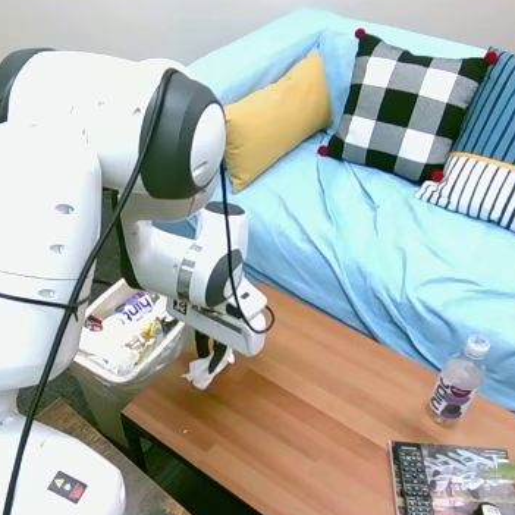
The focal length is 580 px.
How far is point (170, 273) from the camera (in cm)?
85.1
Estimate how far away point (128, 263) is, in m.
0.860
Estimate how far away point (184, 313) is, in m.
1.059
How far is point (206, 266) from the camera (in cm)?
83.8
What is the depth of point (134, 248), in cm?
82.5
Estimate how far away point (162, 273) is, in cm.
85.6
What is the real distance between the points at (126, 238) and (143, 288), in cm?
10.5
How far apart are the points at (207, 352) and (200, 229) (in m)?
0.278
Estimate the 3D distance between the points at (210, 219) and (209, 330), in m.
0.234
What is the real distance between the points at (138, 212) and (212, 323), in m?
0.351
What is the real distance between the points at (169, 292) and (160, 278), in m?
0.028
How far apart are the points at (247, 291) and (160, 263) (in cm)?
18.9
